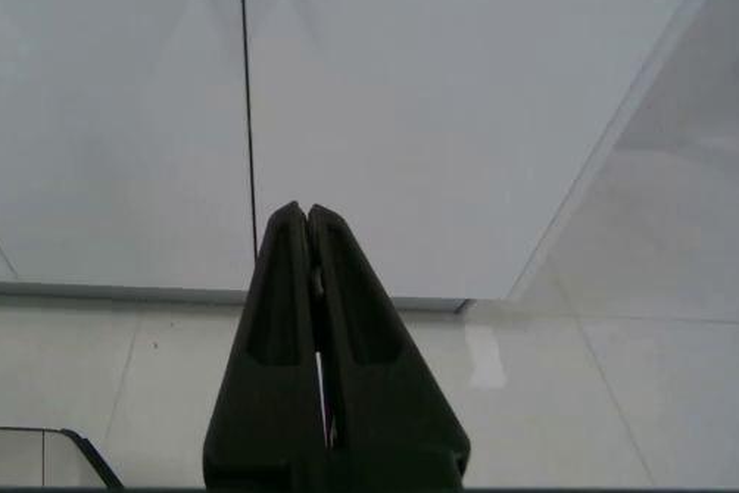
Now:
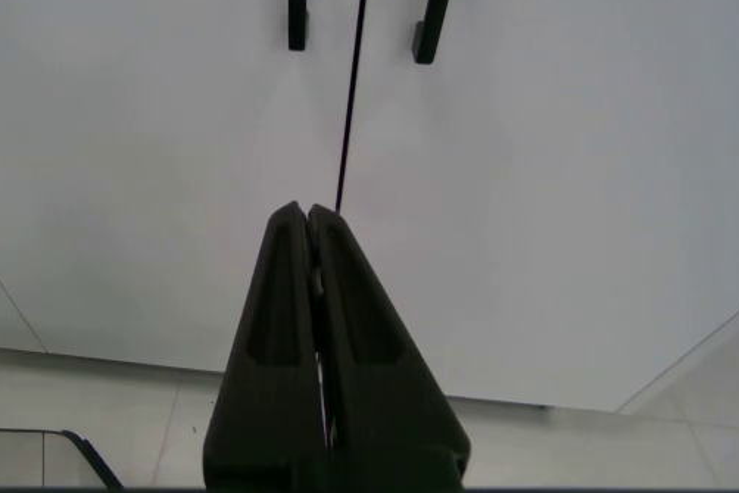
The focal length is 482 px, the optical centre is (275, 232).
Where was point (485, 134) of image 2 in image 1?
[346, 38]
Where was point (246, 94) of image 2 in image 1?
[164, 13]
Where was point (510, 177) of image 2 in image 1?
[372, 75]
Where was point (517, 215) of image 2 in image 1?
[386, 110]
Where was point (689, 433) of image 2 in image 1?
[576, 325]
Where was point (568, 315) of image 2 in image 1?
[448, 205]
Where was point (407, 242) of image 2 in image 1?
[307, 140]
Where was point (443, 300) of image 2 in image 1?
[347, 197]
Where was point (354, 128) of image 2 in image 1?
[248, 38]
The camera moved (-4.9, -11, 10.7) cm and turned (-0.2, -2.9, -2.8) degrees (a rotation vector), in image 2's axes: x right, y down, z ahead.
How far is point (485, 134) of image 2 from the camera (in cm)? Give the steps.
Same point in image 1: (346, 38)
Lens distortion: small
With the camera's turn undone = (346, 38) rotated by (0.2, 2.9, 2.8) degrees = (381, 39)
Shift in x = 381 - 485 = -104 px
Pixels from centre = 381 - 275 = 106 px
Depth = (focal length * move right - pixels from centre * move ahead) / shift = (482 * (-4.9) - 106 * 10.7) / (-104) = (-2361.8 - 1134.2) / (-104) = -3496 / (-104) = 33.6 cm
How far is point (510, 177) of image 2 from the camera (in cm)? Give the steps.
Same point in image 1: (372, 75)
Lens distortion: small
With the camera's turn undone = (372, 75) rotated by (0.2, 2.9, 2.8) degrees = (406, 77)
Shift in x = 406 - 510 = -104 px
Pixels from centre = 406 - 275 = 131 px
Depth = (focal length * move right - pixels from centre * move ahead) / shift = (482 * (-4.9) - 131 * 10.7) / (-104) = (-2361.8 - 1401.7) / (-104) = -3763.5 / (-104) = 36.2 cm
